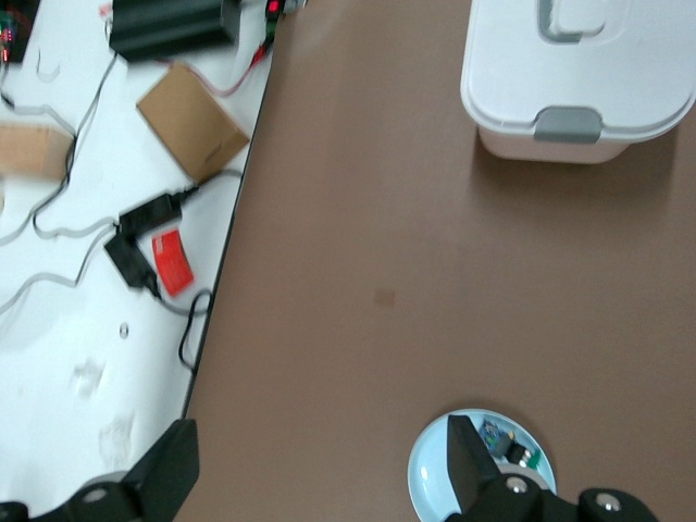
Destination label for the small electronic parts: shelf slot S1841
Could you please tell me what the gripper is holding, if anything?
The gripper does not appear to be holding anything.

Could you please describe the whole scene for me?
A brown surface fills much of the view, with a white-lidded container at the upper right and a light blue dish of small electronic parts at the bottom. On the left is a white surface with cables, black devices, a brown box and a red item. Black gripper parts show along the bottom edge.

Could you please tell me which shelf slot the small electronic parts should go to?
Shelf slot S1841

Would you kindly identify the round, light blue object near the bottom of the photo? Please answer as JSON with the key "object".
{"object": "plate"}

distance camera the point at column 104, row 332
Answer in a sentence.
From where the picture was taken, the point at column 104, row 332 is about 70.2 centimetres away.

